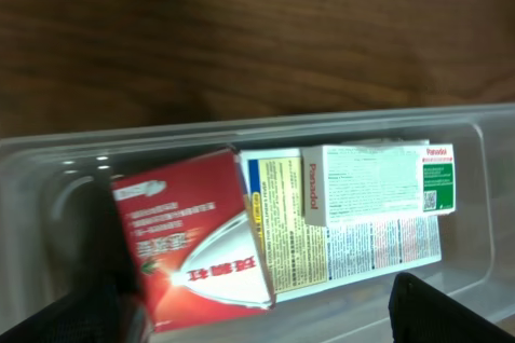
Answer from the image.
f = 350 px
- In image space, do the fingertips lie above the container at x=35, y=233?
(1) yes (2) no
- (2) no
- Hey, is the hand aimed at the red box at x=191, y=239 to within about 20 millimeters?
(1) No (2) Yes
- (1) No
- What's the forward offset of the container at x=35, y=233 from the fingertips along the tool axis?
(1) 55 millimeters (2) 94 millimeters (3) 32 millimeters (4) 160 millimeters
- (2) 94 millimeters
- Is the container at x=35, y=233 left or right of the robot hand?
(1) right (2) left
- (2) left
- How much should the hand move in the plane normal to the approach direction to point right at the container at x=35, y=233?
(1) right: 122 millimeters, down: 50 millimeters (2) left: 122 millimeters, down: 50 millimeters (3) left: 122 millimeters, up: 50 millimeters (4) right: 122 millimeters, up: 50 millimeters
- (2) left: 122 millimeters, down: 50 millimeters
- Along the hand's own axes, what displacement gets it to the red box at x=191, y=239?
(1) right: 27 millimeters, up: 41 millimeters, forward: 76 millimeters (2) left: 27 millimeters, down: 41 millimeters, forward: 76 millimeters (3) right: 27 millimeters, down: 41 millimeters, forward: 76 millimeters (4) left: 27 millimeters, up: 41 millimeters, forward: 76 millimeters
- (2) left: 27 millimeters, down: 41 millimeters, forward: 76 millimeters
